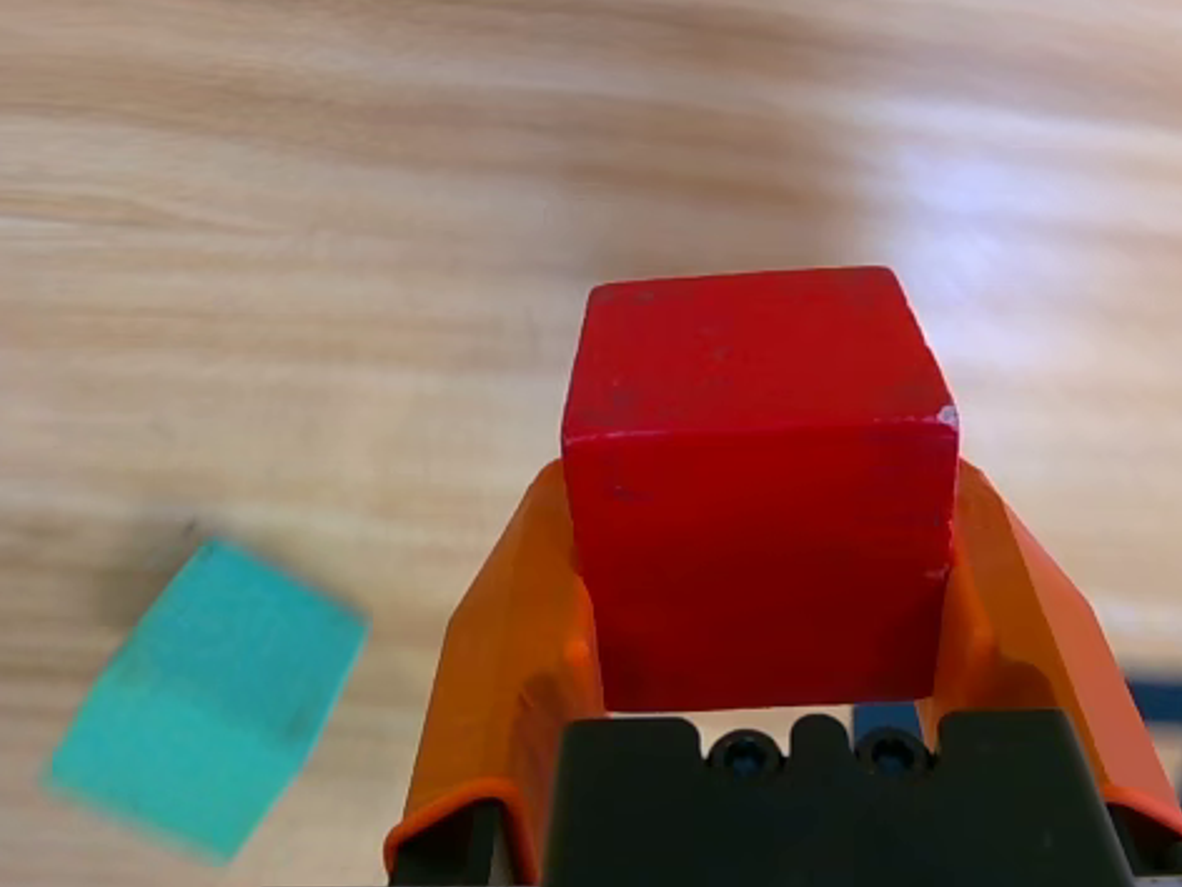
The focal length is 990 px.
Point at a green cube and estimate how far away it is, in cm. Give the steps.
Location: (209, 695)
Endpoints: (118, 651), (306, 756)
Span in the image = √((306 − 118)² + (756 − 651)²) = 215 px
Physical span ≈ 3.9 cm
Distance = focal length × physical span / span in the image = 990 × 3.9 / 215 = 18.0 cm
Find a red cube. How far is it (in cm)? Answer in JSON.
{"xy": [757, 474], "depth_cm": 10.5}
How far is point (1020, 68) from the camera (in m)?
0.161
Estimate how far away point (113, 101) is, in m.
0.168
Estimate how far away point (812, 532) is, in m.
0.109
